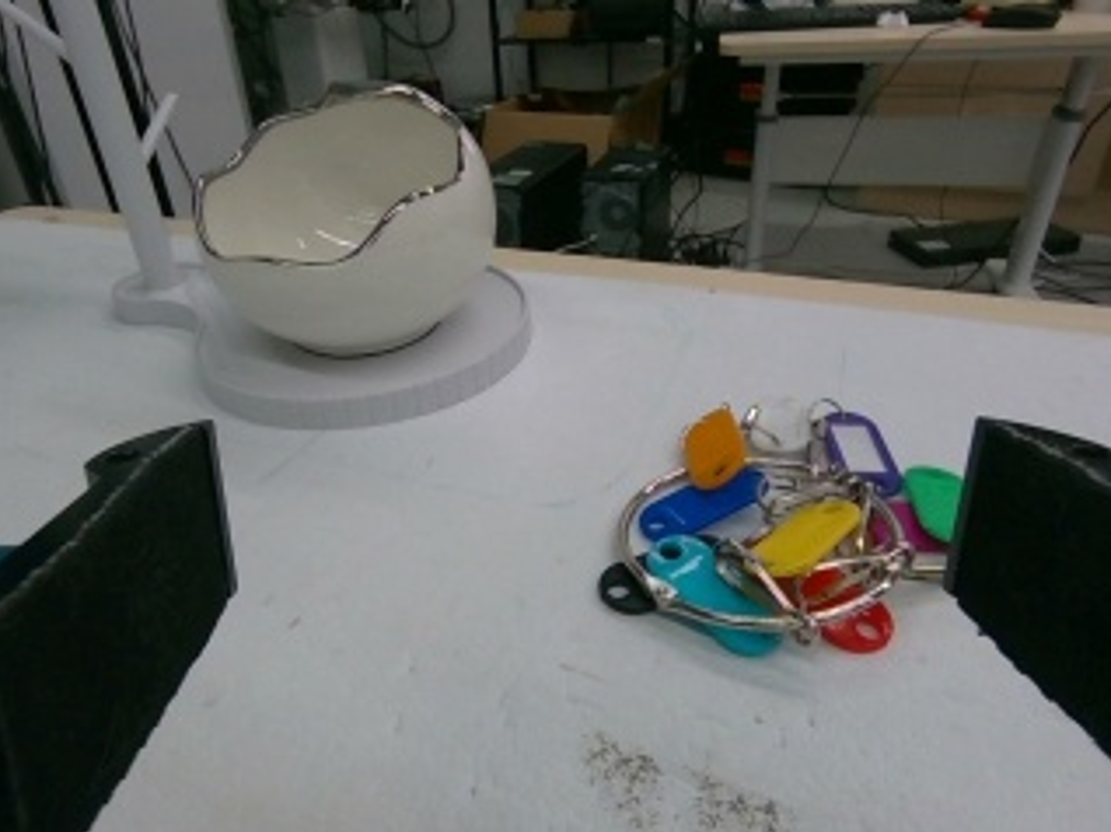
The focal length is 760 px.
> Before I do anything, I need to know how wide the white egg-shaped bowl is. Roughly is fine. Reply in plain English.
The span of the white egg-shaped bowl from edge to edge is 124 mm.
